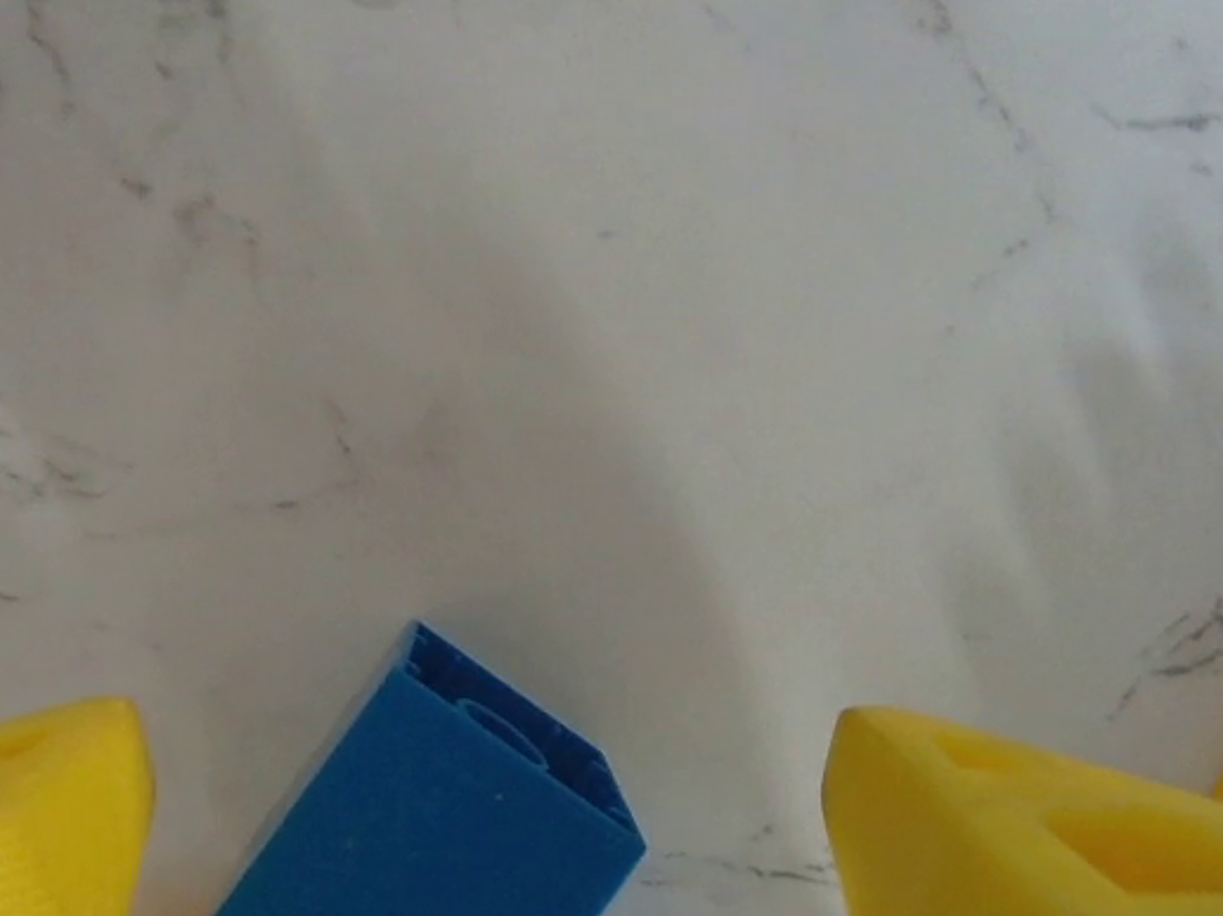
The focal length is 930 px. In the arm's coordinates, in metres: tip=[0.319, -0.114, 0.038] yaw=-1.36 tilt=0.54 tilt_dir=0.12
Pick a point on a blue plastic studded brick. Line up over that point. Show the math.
Blue plastic studded brick: pixel (460, 843)
Where the gripper would land: (488, 750)
Gap right in the image ≈ -0.003 m
Gap up in the image ≈ -0.008 m
Image right, in the arm's axes = (cos(yaw), sin(yaw)) = (cos(-1.36), sin(-1.36)) = (0.209, -0.978)
Image up, in the arm's axes = (-sin(yaw), cos(yaw)) = (0.978, 0.209)
Move = gap right · image right + gap up · image up = -0.003 · (0.209, -0.978) + (-0.008) · (0.978, 0.209) = (-0.008, 0.001) m
Goal = tip + move = (0.319, -0.114) + (-0.008, 0.001) = (0.311, -0.113) m
Distance to move = √((-0.008)² + 0.001²) = 0.008 m
Lined up before the move (within 0.02 m)? 0.008 < 0.02, so yes
